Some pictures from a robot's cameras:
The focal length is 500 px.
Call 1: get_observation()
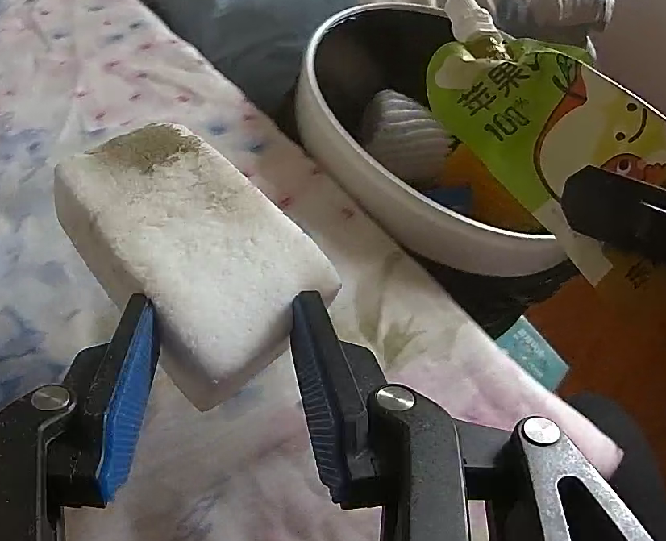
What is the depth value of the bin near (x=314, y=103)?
22.9 cm
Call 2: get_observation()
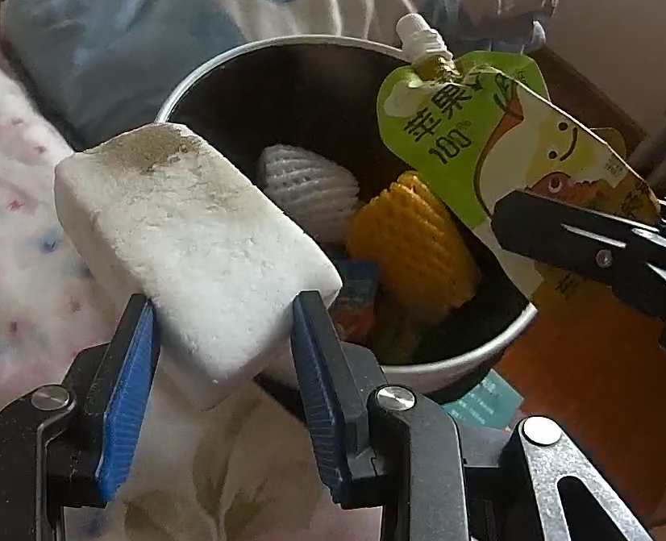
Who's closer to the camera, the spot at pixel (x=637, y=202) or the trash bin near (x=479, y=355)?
the spot at pixel (x=637, y=202)
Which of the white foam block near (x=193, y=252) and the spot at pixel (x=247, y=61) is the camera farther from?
the spot at pixel (x=247, y=61)
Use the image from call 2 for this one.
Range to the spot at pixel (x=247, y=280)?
12.1 cm
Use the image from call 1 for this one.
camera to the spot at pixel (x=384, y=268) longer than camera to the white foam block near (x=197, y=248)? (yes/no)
yes
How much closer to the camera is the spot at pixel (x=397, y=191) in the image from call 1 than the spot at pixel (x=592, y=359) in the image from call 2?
77.8 cm
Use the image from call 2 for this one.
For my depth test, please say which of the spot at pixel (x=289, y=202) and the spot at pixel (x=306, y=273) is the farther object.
the spot at pixel (x=289, y=202)
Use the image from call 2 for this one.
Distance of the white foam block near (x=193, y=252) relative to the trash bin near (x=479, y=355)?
11.6 cm
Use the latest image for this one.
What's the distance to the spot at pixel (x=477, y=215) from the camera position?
15.8 cm
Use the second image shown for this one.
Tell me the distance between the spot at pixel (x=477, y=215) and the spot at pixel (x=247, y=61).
15.8 cm
